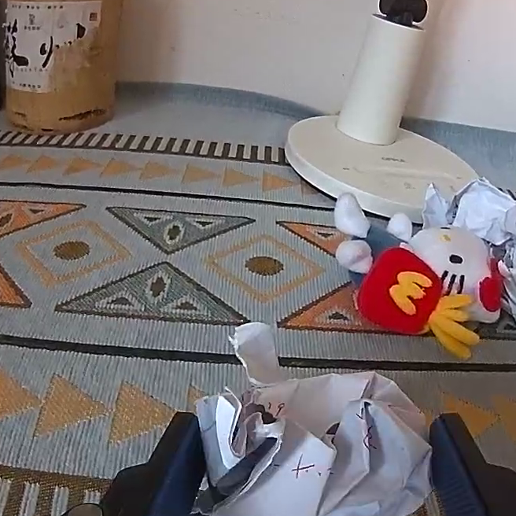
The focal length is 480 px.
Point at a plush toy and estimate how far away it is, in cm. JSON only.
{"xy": [434, 278], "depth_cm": 21.9}
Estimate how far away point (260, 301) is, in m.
0.226
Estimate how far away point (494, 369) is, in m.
0.224
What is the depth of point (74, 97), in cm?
30.8
